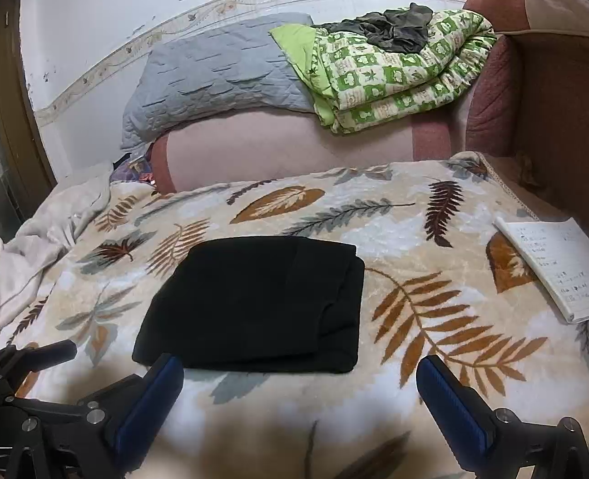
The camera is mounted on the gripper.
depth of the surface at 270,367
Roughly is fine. Approximately 21 centimetres
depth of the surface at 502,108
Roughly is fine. Approximately 46 centimetres
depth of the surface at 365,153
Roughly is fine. Approximately 59 centimetres
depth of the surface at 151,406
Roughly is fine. Approximately 7 centimetres
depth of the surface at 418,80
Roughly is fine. Approximately 45 centimetres
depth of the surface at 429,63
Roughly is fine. Approximately 43 centimetres
